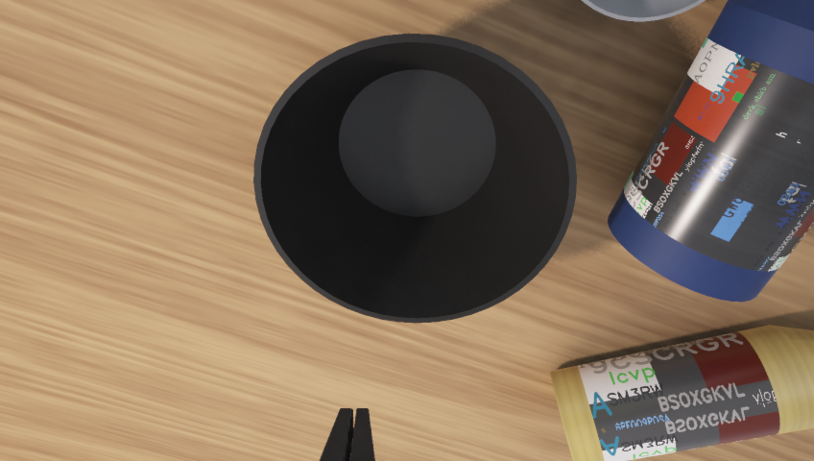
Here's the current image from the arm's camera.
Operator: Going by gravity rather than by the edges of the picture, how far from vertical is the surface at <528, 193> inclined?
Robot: Around 25°
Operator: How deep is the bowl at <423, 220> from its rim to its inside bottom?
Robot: Around 5 cm
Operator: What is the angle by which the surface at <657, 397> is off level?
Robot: Around 54°
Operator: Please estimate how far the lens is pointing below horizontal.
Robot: Around 59°
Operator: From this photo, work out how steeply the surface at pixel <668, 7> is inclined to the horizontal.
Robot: Around 79°
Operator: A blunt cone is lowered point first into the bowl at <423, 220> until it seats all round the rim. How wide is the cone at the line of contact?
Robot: Around 11 cm
